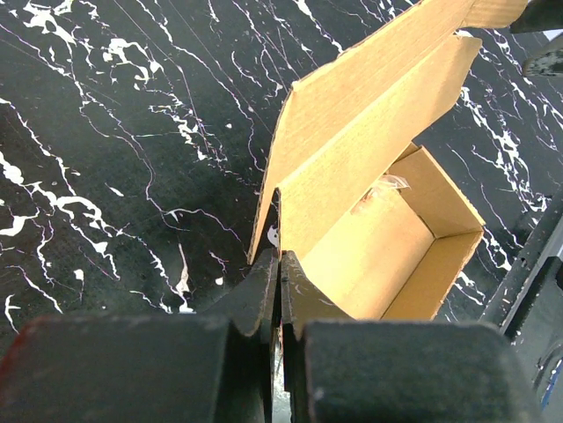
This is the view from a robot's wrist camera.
[request] I'm trying to tell which is farther from the camera, the spot at x=49, y=125 or the spot at x=195, y=39.
Options: the spot at x=195, y=39 | the spot at x=49, y=125
[reply] the spot at x=195, y=39
[request] I'm trying to tell which is farther from the camera, the spot at x=212, y=91 or the spot at x=88, y=179.
Options: the spot at x=88, y=179 | the spot at x=212, y=91
[reply] the spot at x=212, y=91
[request] I'm trying to tell which is farther from the camera, the spot at x=7, y=160 or the spot at x=441, y=215.
Options: the spot at x=7, y=160 | the spot at x=441, y=215
[reply] the spot at x=441, y=215
[request] Looking at this photo, what's the depth of the spot at x=398, y=406?
Options: 0.5 inches | 2.4 inches | 1.1 inches | 5.2 inches
[reply] 1.1 inches
